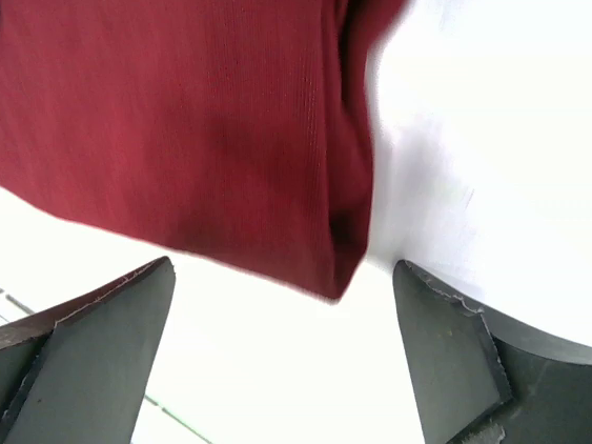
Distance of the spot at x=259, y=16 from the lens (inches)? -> 4 inches.
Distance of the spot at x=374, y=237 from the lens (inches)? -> 6 inches.
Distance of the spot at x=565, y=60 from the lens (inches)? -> 4 inches.
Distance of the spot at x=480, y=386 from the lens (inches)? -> 3 inches.
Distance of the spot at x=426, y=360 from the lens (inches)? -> 4 inches.
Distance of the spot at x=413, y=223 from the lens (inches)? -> 5 inches.
